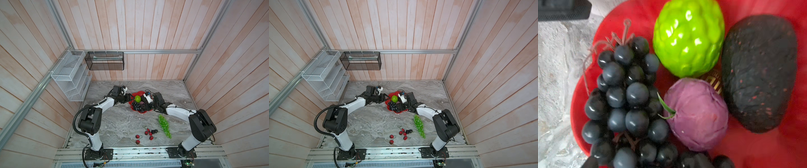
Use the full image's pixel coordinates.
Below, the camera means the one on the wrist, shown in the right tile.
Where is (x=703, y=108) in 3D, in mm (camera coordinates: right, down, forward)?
(21, 16, 137)

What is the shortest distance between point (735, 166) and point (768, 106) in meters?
0.07

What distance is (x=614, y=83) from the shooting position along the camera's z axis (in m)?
0.14

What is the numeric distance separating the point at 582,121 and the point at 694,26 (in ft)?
0.43

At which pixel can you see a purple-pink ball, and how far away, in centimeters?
(697, 113), 13.7 centimeters

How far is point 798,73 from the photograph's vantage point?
0.568 feet

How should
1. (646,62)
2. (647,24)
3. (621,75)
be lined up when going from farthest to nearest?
(647,24) → (646,62) → (621,75)

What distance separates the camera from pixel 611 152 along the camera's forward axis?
128 mm

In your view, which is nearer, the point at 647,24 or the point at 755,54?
the point at 755,54

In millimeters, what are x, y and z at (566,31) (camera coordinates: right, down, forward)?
(-177, -82, 255)

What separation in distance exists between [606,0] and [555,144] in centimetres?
21.2

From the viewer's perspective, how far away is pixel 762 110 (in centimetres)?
13.9

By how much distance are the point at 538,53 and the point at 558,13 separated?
236 millimetres

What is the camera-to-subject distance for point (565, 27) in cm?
25.8

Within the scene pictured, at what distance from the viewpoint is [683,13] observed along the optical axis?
0.449 feet

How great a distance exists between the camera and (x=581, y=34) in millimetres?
248

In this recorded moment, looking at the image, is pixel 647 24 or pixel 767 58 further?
pixel 647 24

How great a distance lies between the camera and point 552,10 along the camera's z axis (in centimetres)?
8.2
